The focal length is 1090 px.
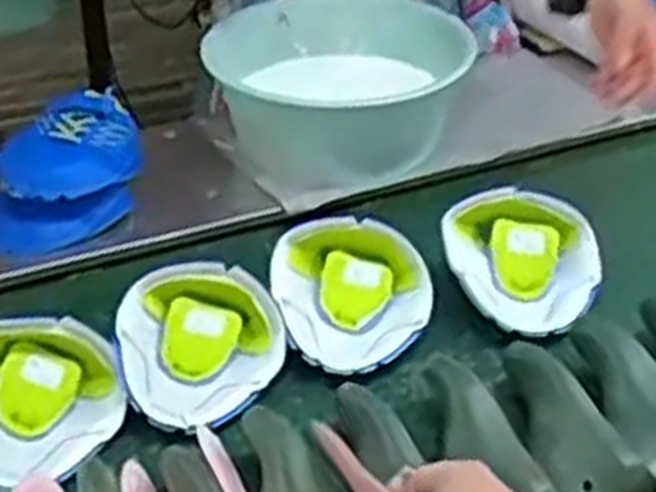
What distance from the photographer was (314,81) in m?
1.35

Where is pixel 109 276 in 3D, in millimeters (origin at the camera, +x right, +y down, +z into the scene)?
(-228, 32, 1137)

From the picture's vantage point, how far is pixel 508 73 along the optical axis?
141.4cm

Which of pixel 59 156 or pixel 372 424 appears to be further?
pixel 59 156

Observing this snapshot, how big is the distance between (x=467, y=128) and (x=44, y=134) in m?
0.56

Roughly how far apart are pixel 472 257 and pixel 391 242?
90 mm

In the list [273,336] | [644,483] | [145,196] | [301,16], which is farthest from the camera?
[301,16]

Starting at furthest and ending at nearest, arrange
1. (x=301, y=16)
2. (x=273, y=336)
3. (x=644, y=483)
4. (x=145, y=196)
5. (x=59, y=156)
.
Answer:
1. (x=301, y=16)
2. (x=145, y=196)
3. (x=59, y=156)
4. (x=273, y=336)
5. (x=644, y=483)

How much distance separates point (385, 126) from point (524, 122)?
0.24 meters

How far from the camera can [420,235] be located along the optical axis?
1.11 m

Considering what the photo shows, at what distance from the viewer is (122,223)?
1.16 metres

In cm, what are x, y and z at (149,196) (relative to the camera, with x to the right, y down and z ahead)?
(-20.8, -5.8, 126.1)

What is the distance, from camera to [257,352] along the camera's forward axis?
992mm

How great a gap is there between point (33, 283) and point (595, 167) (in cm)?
72.2

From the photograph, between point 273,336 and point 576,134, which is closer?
point 273,336

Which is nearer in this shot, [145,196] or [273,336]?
[273,336]

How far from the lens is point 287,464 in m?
0.83

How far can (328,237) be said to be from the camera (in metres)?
1.06

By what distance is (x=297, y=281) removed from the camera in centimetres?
104.4

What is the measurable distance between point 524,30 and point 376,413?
2.911 feet

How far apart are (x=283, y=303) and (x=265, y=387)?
0.304 ft

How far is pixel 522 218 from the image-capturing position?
1094 millimetres

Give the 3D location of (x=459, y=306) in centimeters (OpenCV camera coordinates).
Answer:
(12.4, 5.7, 103.5)
